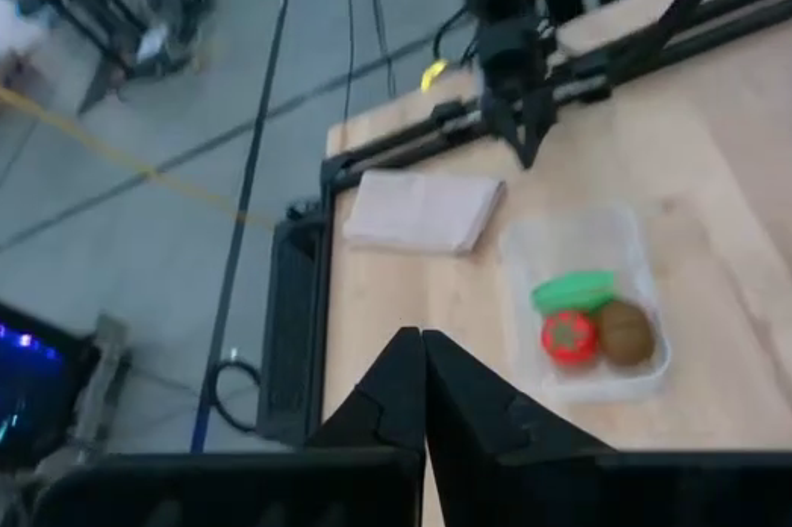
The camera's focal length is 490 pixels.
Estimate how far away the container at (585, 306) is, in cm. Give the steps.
True size: about 15.9 cm
Edge pixels: (509, 311), (657, 298)
Size in pixels = sqrt((657 - 509)^2 + (311 - 298)^2) = 149 px
Depth = focal length * true size / size in pixels = 490 * 15.9 / 149 = 52.3 cm
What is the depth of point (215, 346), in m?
2.169
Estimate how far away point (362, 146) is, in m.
0.876
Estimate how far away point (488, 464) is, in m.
0.062
